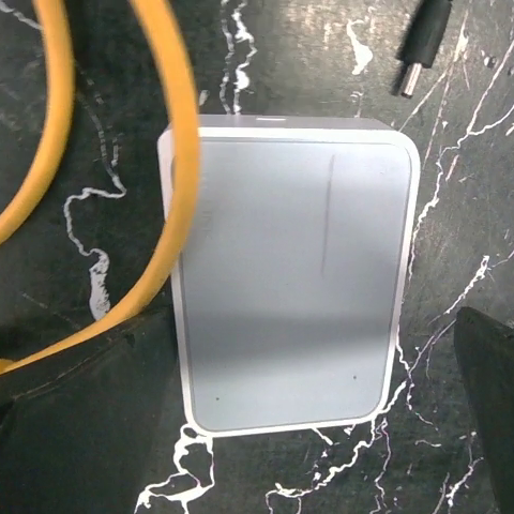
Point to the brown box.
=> can't see any brown box
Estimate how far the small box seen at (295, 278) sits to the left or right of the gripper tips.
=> left by 6 millimeters
